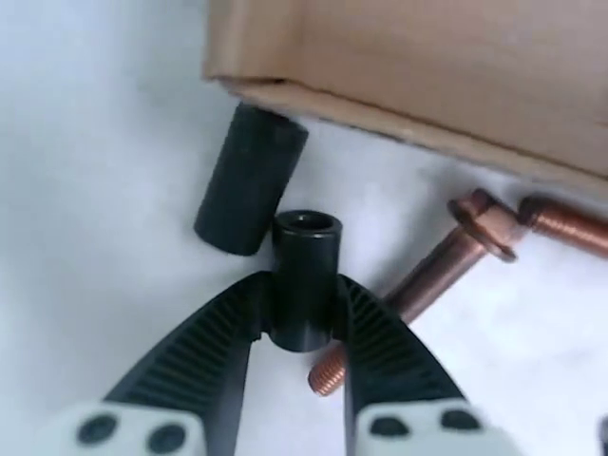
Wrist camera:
Looking at this photo, what's the depth of the sleeve at <308, 241>? Report lengths in cm. Round it. Digits only.
10
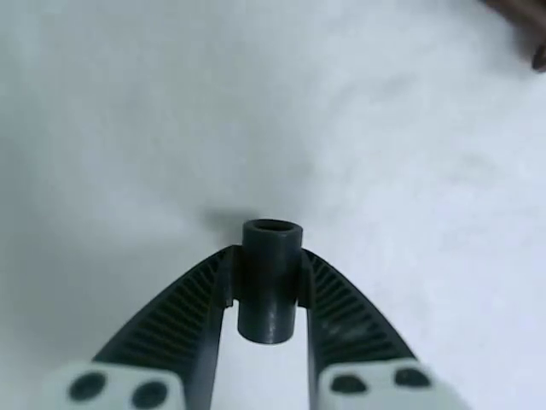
Looking at this photo, what's the depth of the dark sleeve at <270, 295>? Report lengths in cm. Round it. Digits only.
12
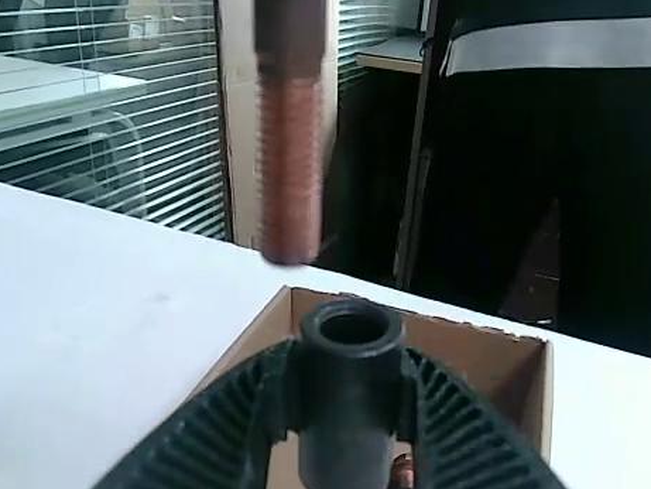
Looking at this photo, what's the depth of the bolt at <287, 98>? Report lengths in cm. Round it. Digits only.
10
